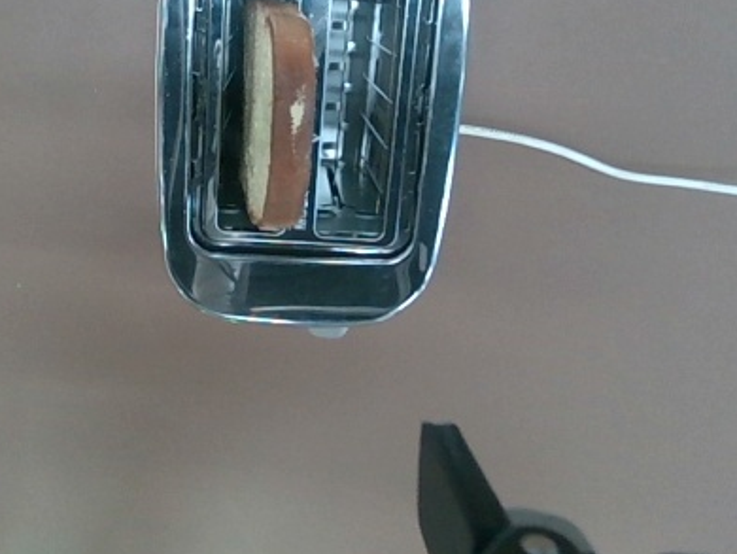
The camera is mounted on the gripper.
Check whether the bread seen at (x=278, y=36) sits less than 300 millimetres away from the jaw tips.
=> yes
